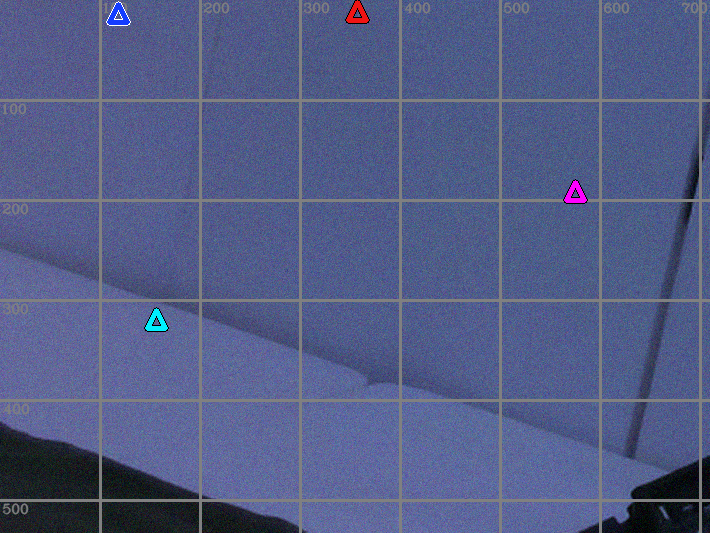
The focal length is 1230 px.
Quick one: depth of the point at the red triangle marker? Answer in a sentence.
That's 35in.
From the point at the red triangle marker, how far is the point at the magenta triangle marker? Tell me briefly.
approx 8in
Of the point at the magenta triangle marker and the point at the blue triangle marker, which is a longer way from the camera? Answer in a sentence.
The point at the blue triangle marker is deeper.
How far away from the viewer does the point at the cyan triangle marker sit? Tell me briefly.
Close to 37in.
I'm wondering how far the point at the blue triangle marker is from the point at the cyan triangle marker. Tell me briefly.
10in or so.
